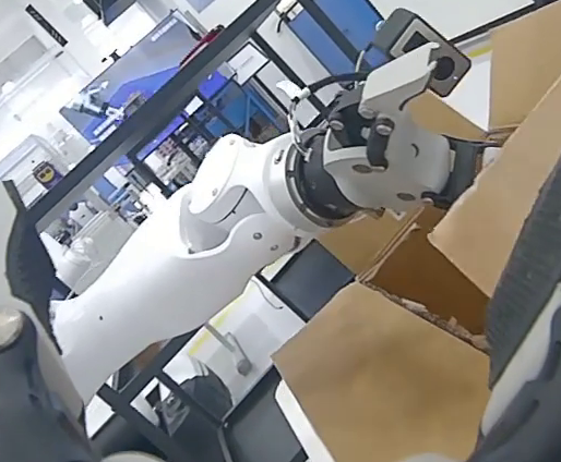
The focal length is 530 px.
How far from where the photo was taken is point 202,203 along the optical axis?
0.422 metres

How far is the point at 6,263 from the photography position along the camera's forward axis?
0.319 ft

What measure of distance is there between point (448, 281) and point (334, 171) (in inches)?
13.15

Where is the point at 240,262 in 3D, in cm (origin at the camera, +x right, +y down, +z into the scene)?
(-3.3, 3.1, 43.3)

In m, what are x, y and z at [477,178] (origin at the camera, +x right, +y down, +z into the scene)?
(0.106, -0.023, 0.283)

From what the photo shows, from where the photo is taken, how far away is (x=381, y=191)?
317 mm

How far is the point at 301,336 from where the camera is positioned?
1.818 feet

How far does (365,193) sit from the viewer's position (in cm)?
32.2

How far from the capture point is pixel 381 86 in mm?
255

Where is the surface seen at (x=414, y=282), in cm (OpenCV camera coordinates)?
(14.4, 6.6, 59.2)

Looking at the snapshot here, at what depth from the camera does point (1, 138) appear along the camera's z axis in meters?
5.457

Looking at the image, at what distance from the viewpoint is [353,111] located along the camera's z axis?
0.283m

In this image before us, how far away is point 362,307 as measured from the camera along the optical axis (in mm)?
516
